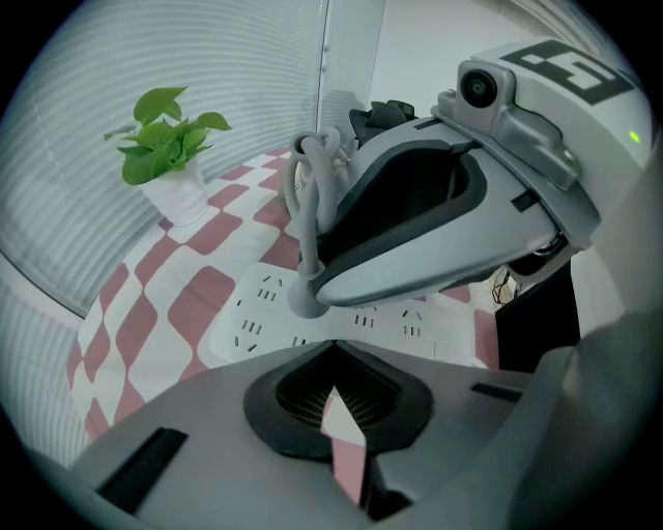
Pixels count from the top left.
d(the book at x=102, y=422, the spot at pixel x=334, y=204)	Book not found
